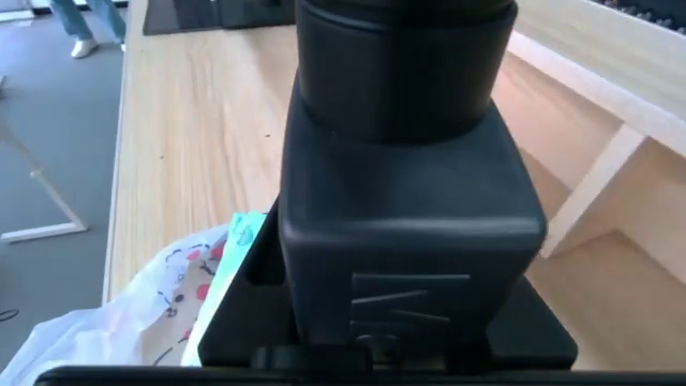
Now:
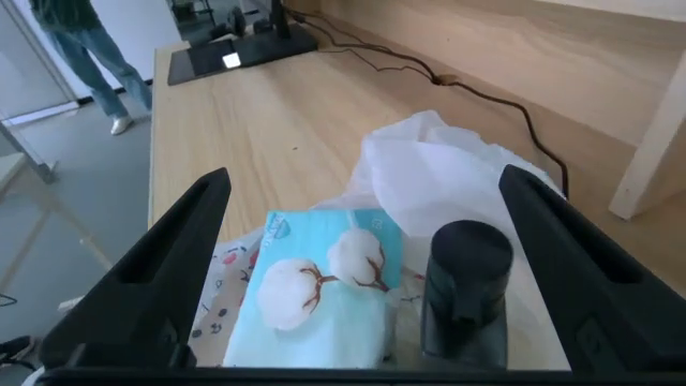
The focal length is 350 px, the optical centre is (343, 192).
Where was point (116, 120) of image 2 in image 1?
[78, 42]
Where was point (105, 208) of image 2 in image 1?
[60, 139]
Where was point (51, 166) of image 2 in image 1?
[0, 82]
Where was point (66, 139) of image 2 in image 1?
[18, 54]
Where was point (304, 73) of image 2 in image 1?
[289, 48]
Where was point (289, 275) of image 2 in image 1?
hidden
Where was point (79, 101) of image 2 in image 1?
[35, 11]
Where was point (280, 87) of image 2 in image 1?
[262, 60]
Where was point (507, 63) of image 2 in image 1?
hidden
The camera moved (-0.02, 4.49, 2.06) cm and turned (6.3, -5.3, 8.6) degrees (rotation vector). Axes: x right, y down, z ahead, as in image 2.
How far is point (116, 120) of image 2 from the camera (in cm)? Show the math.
In image 1: (78, 42)
Lens distortion: small
Corrected for the turn = (78, 42) rotated by (-6.3, 5.3, -8.6) degrees = (119, 128)
Disparity in y = 128 - 120 = 8 px, too small to triangulate
Depth ≈ 240.2 cm
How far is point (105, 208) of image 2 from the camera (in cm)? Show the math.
In image 1: (60, 139)
Lens distortion: small
Corrected for the turn = (60, 139) rotated by (-6.3, 5.3, -8.6) degrees = (109, 217)
Disparity in y = 217 - 208 = 9 px, too small to triangulate
Depth ≈ 176.2 cm
